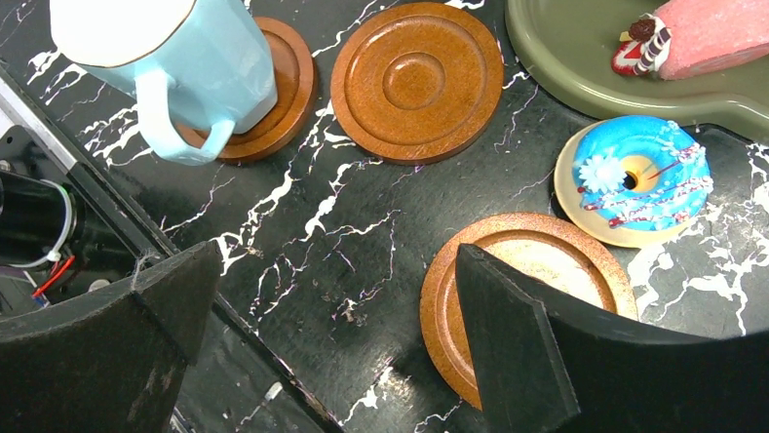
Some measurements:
Once the picture is rotated 180 degrees, which would have the larger top-origin y pixel value, the blue donut or the light-blue mug? the light-blue mug
A guess about which side of the light-blue mug the blue donut is on turned out correct. Which side was guessed, left or right? right
Moving leftward in the image from the blue donut, is the gripper heading toward or away from the light-blue mug? toward
